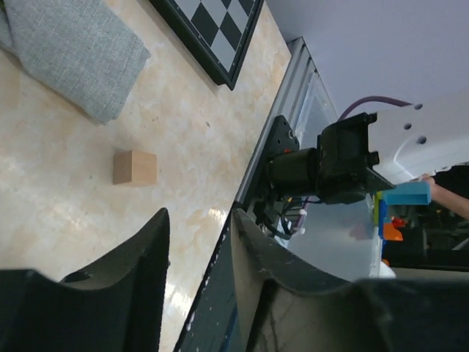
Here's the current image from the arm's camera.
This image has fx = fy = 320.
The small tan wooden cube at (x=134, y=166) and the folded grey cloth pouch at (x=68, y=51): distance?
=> Roughly 91 mm.
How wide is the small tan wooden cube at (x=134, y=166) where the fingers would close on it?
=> I'd put it at 35 mm.
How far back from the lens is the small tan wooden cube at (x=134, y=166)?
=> The depth is 244 mm.
